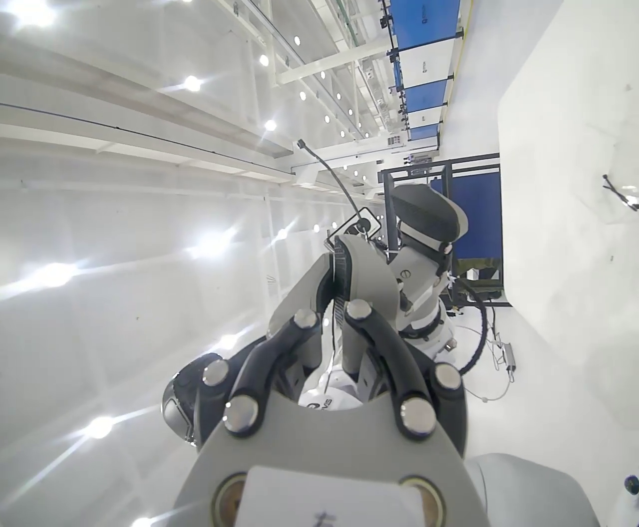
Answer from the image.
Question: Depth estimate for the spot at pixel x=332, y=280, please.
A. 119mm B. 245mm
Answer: A

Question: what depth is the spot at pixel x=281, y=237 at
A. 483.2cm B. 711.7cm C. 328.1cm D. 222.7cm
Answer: A

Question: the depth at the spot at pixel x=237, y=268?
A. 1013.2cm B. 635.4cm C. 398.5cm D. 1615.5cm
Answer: C

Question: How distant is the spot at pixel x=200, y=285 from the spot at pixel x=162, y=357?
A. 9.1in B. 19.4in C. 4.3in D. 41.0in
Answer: D

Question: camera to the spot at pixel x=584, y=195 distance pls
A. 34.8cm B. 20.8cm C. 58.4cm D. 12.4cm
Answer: A

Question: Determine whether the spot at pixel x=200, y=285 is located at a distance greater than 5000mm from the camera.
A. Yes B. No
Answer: B

